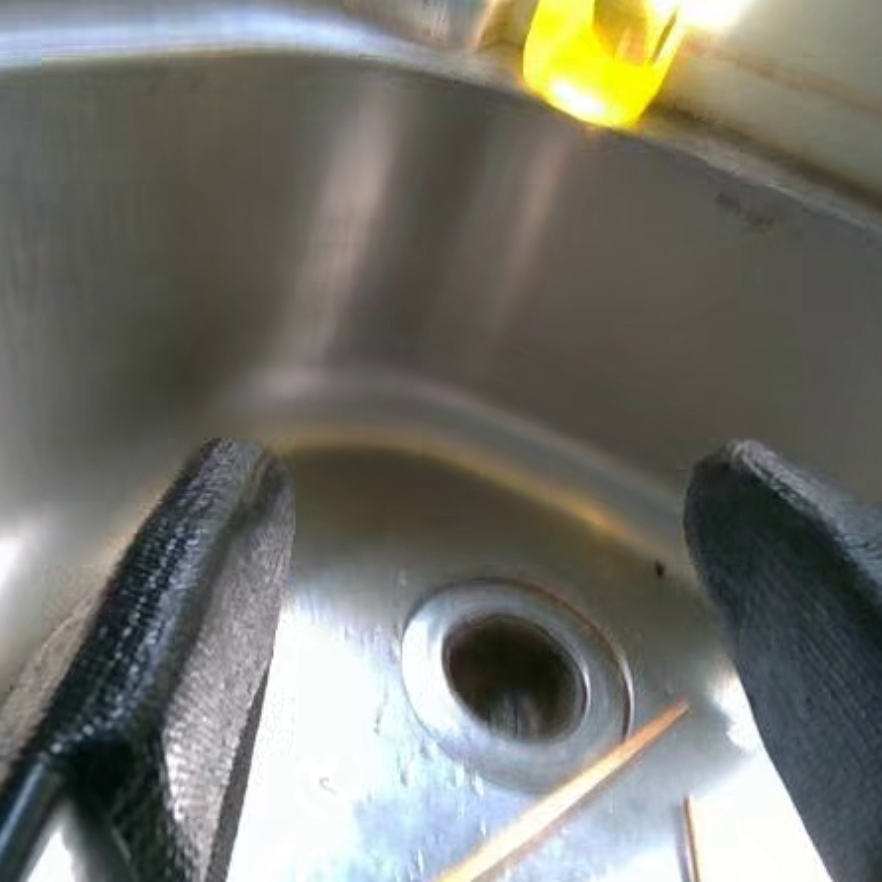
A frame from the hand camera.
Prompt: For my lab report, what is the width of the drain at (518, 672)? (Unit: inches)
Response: Close to 3.8 in.

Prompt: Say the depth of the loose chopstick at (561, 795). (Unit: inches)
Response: 12.7 in.

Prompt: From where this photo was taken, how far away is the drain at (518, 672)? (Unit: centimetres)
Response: Approximately 36.5 cm.

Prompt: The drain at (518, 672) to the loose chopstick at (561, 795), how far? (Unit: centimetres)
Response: approx 5.7 cm

